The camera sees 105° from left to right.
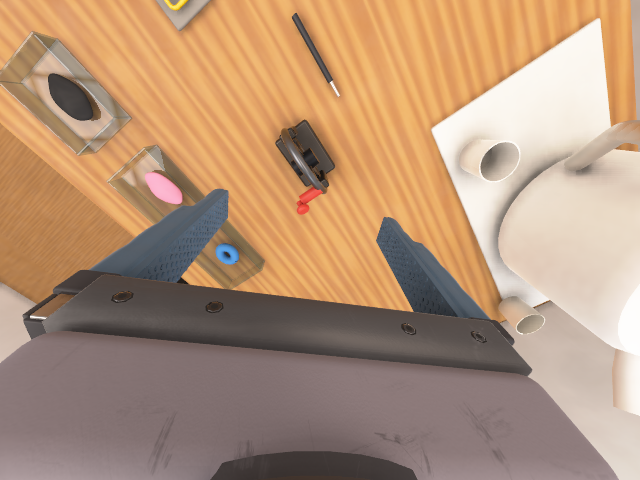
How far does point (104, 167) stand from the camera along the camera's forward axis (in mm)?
453

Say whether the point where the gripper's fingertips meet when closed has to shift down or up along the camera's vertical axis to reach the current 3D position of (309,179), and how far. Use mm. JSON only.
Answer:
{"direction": "up", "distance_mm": 64}

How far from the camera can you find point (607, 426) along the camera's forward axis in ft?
3.712

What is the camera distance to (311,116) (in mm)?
428

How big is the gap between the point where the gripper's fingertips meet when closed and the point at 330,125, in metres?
0.295

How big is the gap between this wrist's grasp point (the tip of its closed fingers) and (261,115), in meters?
0.307

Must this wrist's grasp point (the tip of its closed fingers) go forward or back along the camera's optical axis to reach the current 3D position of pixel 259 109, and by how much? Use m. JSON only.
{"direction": "forward", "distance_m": 0.213}

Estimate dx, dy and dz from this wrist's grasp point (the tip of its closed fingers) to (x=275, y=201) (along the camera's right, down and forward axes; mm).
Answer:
(-79, -59, 288)

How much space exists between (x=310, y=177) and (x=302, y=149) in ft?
0.343

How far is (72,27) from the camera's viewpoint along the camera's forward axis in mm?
363

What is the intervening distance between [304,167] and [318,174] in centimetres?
8.4

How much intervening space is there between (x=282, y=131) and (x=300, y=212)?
0.115 meters

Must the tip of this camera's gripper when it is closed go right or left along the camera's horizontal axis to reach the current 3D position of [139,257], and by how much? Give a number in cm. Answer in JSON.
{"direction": "left", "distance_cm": 6.1}

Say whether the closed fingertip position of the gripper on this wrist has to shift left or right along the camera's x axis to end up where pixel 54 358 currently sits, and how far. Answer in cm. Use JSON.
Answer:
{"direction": "left", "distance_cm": 4.1}

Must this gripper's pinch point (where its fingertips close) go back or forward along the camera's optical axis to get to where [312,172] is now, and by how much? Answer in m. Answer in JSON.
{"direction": "forward", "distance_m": 0.130}

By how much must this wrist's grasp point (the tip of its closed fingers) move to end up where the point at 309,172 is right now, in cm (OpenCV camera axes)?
(-0.3, -7.2, 12.5)

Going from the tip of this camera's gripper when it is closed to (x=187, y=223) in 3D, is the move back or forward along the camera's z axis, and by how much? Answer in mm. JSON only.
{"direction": "back", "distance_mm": 74}

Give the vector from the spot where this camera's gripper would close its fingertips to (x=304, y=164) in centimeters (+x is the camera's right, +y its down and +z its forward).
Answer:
(-1.0, -8.2, 12.0)

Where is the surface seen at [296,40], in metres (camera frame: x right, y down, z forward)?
(-0.036, -0.309, 0.380)

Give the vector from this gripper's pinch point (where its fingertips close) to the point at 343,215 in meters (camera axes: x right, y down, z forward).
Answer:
(0.061, -0.032, 0.308)
